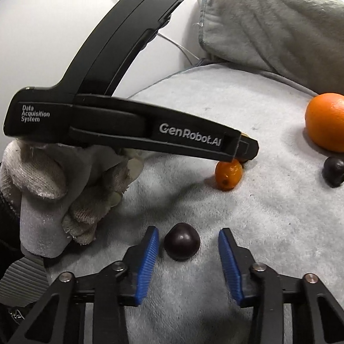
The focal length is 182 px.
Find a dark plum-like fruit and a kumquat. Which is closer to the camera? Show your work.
Dark plum-like fruit: at (182, 241), depth ≈ 11.4 cm
Kumquat: at (228, 175), depth ≈ 14.4 cm
Compare the depths: 11.4 < 14.4
Closer to the camera: dark plum-like fruit
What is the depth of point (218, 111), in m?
0.23
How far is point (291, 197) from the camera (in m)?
0.14
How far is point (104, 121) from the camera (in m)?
0.06
